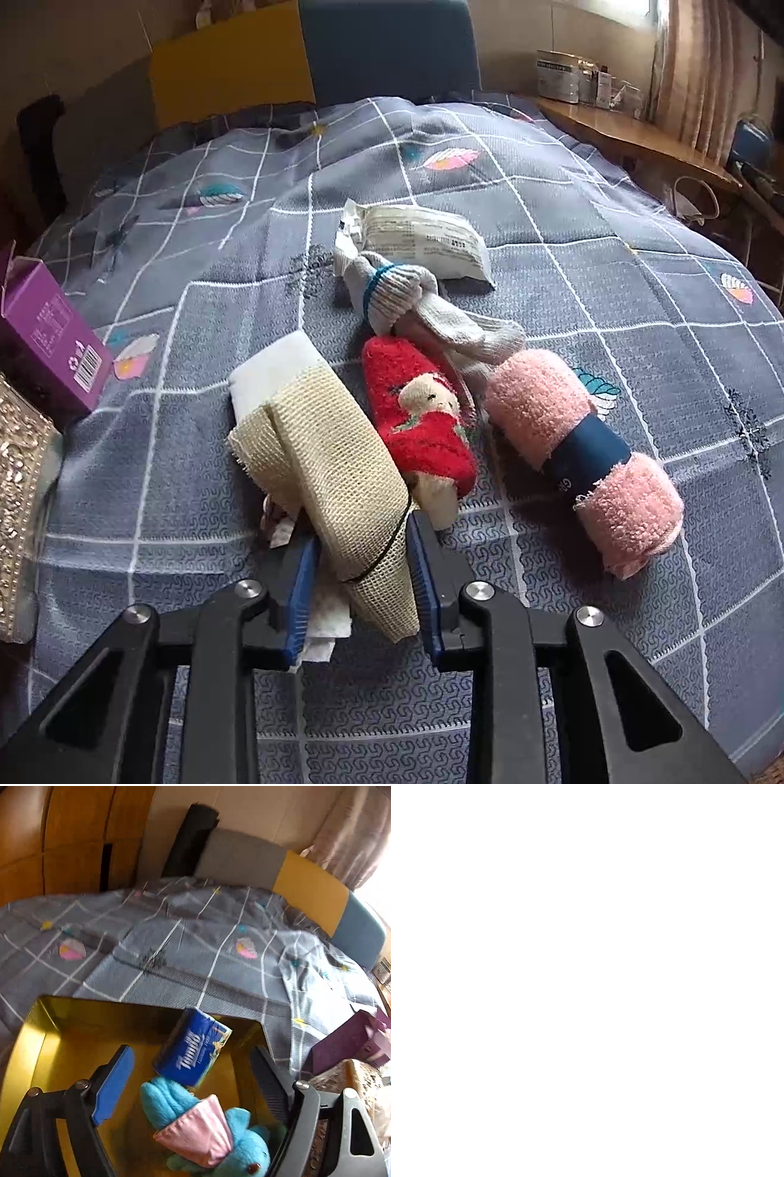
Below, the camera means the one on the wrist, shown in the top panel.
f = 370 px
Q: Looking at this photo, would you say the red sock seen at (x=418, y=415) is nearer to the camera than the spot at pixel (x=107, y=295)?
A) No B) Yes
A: B
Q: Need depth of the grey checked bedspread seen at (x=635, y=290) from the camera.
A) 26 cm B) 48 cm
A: A
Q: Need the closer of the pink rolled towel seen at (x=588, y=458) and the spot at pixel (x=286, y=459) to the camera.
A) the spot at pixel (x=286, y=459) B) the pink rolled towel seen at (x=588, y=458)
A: A
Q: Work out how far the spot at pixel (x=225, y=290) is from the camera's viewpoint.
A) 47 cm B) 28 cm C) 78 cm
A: B
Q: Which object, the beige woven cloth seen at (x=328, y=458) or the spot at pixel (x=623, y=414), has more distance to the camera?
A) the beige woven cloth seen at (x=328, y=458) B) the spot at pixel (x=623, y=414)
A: B
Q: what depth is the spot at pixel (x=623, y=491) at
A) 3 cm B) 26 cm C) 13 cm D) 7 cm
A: C
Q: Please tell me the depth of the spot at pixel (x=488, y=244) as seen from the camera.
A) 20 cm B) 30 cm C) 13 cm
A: B
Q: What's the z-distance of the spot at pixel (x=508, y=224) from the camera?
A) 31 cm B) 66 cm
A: A
